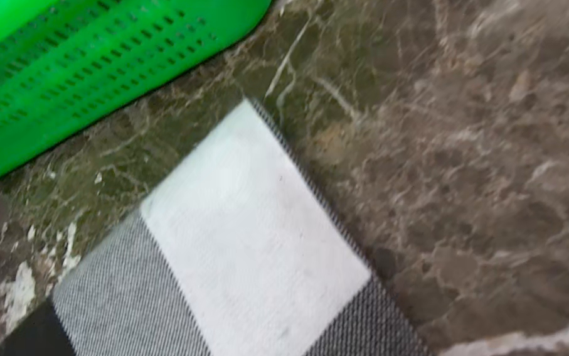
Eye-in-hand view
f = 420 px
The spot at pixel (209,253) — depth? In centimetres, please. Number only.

19.9

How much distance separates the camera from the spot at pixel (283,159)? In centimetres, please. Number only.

19.6

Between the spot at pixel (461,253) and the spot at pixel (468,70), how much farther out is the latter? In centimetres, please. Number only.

2.5

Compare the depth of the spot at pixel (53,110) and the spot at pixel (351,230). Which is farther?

spot at pixel (53,110)

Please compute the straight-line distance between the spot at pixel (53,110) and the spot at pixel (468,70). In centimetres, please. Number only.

24.1

